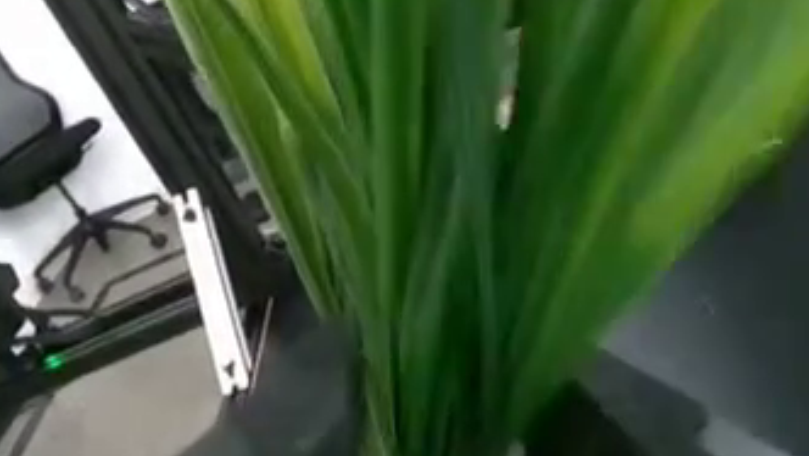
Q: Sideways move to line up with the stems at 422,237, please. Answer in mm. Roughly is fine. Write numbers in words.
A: left six millimetres
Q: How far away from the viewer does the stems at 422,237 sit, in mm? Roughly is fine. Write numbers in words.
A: eighty-three millimetres
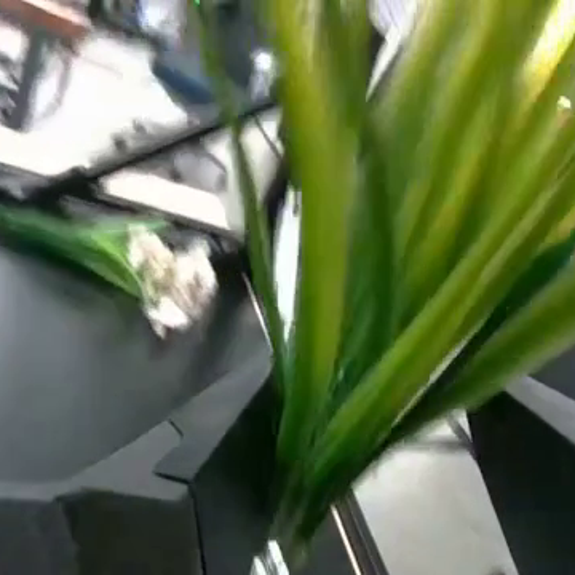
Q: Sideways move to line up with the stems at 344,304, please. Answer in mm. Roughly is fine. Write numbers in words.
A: left eight millimetres
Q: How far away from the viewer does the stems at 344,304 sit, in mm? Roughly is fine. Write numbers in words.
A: seventy-nine millimetres
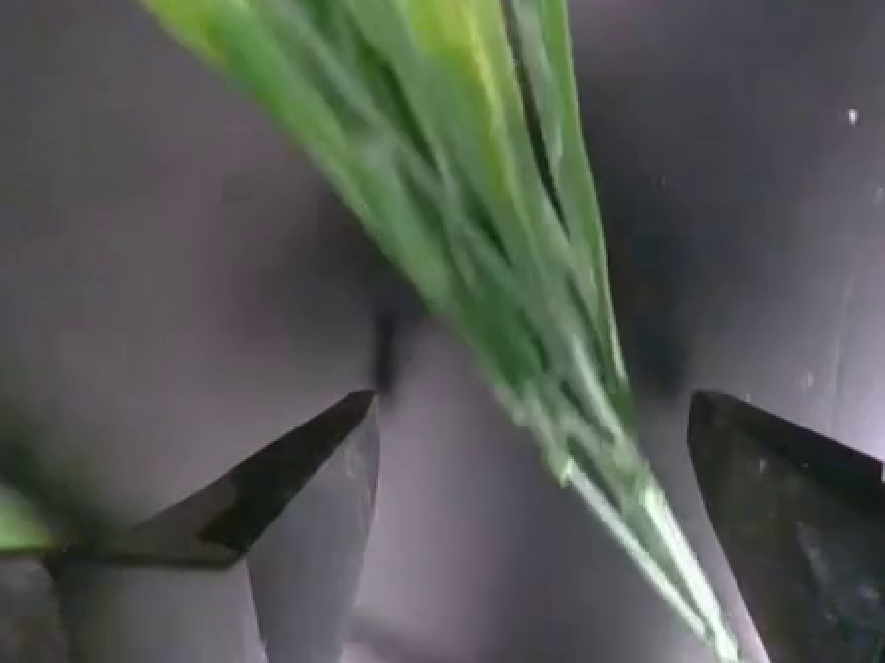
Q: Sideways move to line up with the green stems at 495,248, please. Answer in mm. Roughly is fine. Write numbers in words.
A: left nine millimetres
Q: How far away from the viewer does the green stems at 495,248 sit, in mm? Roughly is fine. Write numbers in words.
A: ninety-five millimetres
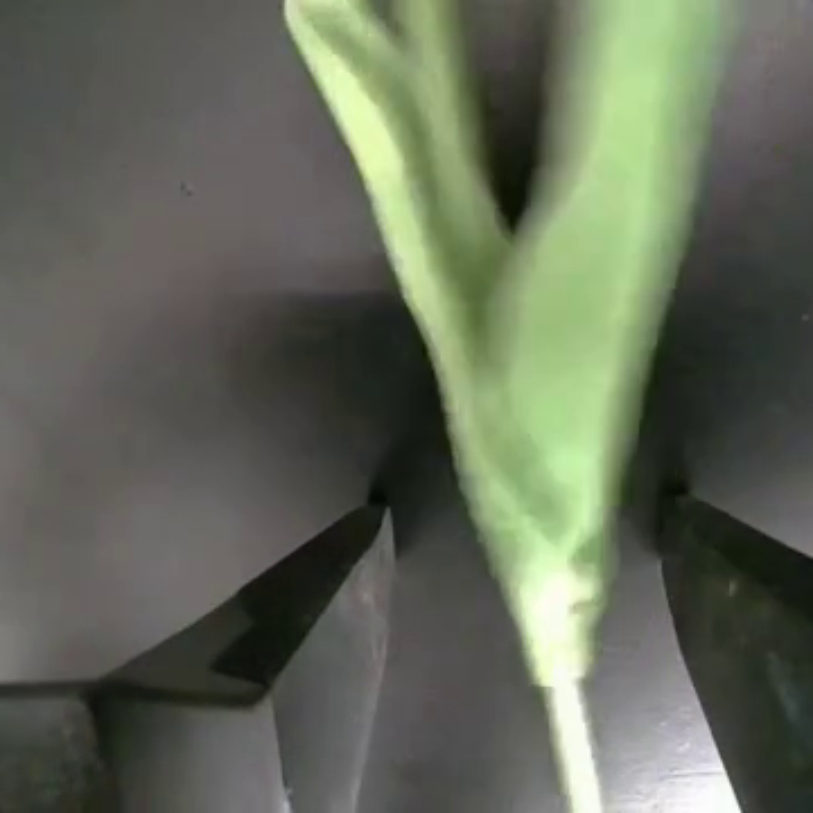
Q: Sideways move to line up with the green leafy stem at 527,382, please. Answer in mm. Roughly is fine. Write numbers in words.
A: left four millimetres
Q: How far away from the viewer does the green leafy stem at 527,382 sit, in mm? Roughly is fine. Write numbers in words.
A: ninety-five millimetres
